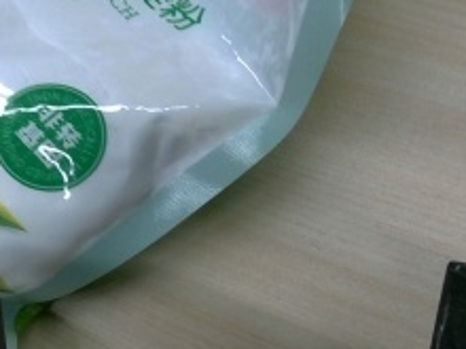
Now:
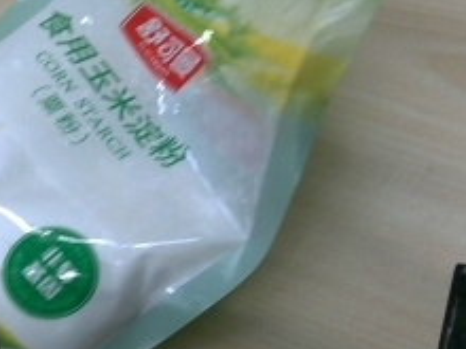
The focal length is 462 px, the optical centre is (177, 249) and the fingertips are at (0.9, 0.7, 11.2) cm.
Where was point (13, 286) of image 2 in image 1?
[5, 152]
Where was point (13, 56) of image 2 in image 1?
out of view
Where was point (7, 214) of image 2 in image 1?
out of view
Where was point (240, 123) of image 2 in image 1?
out of view
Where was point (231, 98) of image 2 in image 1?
out of view
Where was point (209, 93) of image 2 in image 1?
out of view
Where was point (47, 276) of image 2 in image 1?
[45, 140]
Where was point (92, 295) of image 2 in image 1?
[99, 163]
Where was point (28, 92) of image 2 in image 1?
out of view
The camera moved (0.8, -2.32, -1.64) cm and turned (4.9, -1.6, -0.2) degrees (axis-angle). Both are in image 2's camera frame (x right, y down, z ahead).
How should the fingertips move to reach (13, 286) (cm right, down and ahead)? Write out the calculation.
In image 1: (5, 152)
Lens distortion: small
With the camera's turn undone = (5, 152) rotated by (-4.9, 1.6, 0.2) degrees = (22, 193)
Parallax in y = 193 − 286 = -93 px
Pixels from centre = 193 − 249 = -56 px
Depth = (focal length × move down − pixels from centre × move ahead) ÷ parallax = (462 × (-2.32) − (-56) × (-1.64)) ÷ (-93) = (-1071.84 − 91.84) ÷ (-93) = -1163.68 ÷ (-93) = 12.5 cm
Right of the camera = (x − centre x) × depth ÷ focal length = (13 − 177) × 12.5 ÷ 462 = -4.4 cm
Down from the camera = (y − centre y) × depth ÷ focal length = (286 − 249) × 12.5 ÷ 462 = 1.0 cm
Offset = (right, down, depth) − fingertips = (-4.4, 1.0, 12.5) − (0.9, 0.7, 11.2) = (-5.3, 0.3, 1.3) cm
Is that point where the fingertips would close? no
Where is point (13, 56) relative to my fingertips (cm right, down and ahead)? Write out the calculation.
In image 1: out of view, so can't triangulate
Depth ≈ 15.2 cm
Right of the camera = (x − centre x) × depth ÷ focal length = (13 − 177) × 15.2 ÷ 462 = -5.4 cm
Down from the camera = (y − centre y) × depth ÷ focal length = (56 − 249) × 15.2 ÷ 462 = -6.3 cm
Offset = (right, down, depth) − fingertips = (-5.4, -6.3, 15.2) − (0.9, 0.7, 11.2) = (-6.3, -7.0, 4.0) cm
Is that point where the fingertips would close? no
